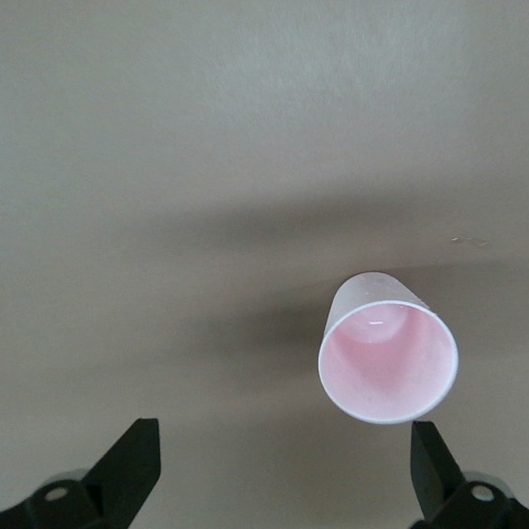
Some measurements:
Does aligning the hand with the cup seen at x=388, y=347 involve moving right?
yes
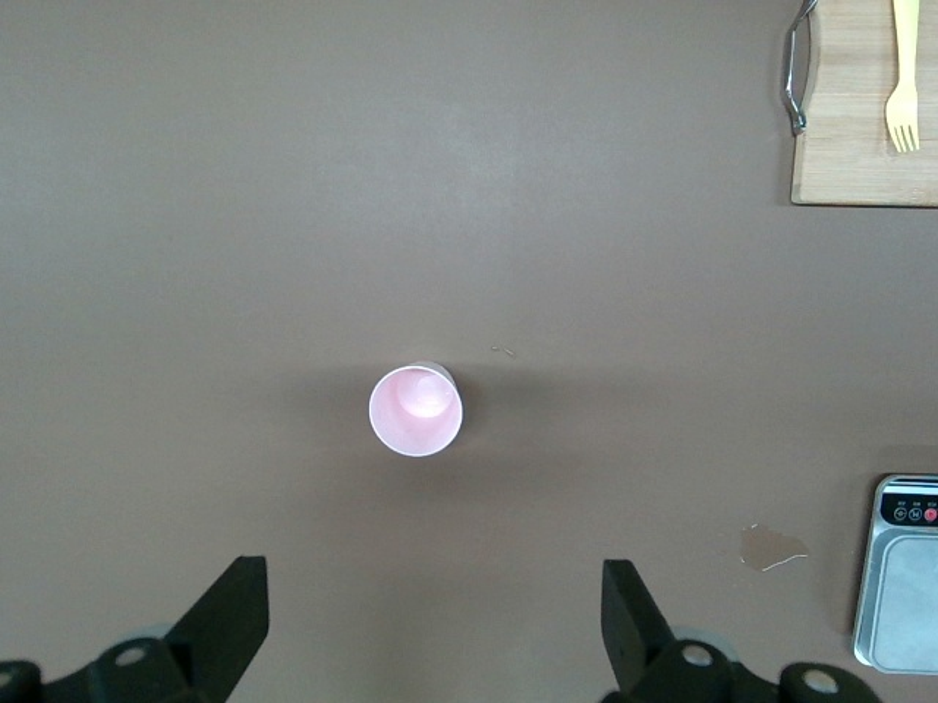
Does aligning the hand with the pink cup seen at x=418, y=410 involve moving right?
no
